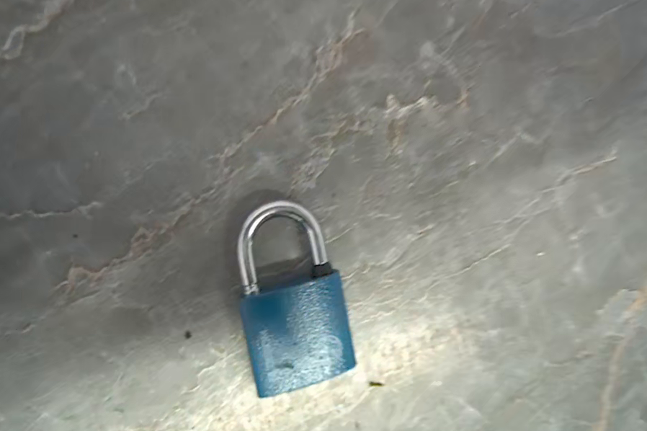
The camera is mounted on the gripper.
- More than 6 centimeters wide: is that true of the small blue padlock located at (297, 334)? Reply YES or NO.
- NO
